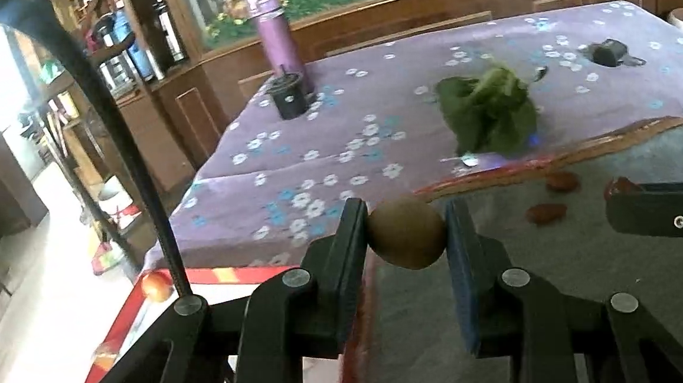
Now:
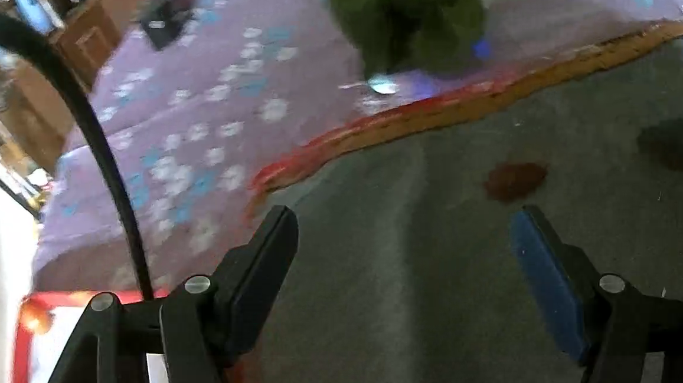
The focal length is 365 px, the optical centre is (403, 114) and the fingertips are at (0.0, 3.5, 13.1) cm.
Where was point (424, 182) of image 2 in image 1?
[492, 214]
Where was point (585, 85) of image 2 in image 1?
[599, 162]
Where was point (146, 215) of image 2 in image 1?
[284, 229]
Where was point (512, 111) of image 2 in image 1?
[549, 178]
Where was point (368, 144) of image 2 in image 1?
[459, 191]
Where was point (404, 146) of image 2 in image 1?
[482, 194]
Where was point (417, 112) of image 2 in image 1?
[489, 175]
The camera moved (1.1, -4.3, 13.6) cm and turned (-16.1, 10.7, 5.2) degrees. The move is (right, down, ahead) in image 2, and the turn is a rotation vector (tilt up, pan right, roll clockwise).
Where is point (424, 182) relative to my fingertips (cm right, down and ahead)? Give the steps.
Match in image 1: (492, 214)
Lens distortion: too large to triangulate
Depth by eye ≈ 19.5 cm
Right of the camera = (x − centre x) × depth ÷ focal length = (424 − 403) × 19.5 ÷ 365 = 1.1 cm
Down from the camera = (y − centre y) × depth ÷ focal length = (182 − 114) × 19.5 ÷ 365 = 3.6 cm
Offset = (right, down, depth) − fingertips = (1.1, 3.6, 19.5) − (0.0, 3.5, 13.1) = (1.1, 0.1, 6.4) cm
Between the fingers? no
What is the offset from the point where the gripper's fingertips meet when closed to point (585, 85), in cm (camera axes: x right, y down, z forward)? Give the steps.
Match in image 1: (599, 162)
Lens distortion: too large to triangulate
Depth by eye ≈ 21.7 cm
Right of the camera ≈ 11.9 cm
Down from the camera ≈ -1.9 cm
Offset = (right, down, depth) − fingertips = (11.9, -1.9, 21.7) − (0.0, 3.5, 13.1) = (11.9, -5.4, 8.6) cm
Between the fingers? no
